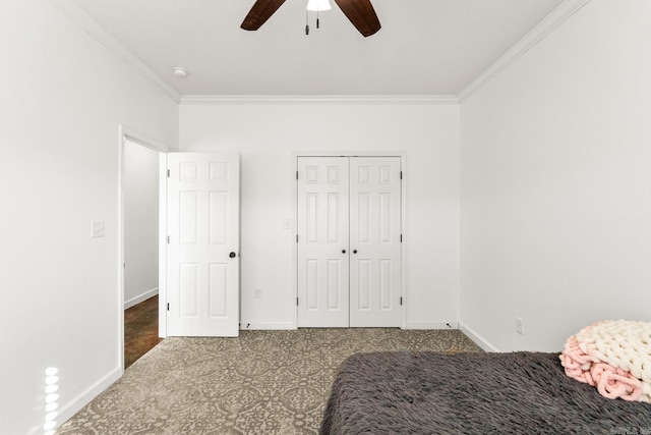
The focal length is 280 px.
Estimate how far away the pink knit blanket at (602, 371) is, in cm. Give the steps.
Opposite edges: (562, 350), (638, 400)
Actual size ≈ 34.0 cm
Apparent size = √((638 - 562)² + (400 - 350)²) = 91 px
Depth = focal length · actual size / apparent size = 280 · 34.0 / 91 = 104.6 cm
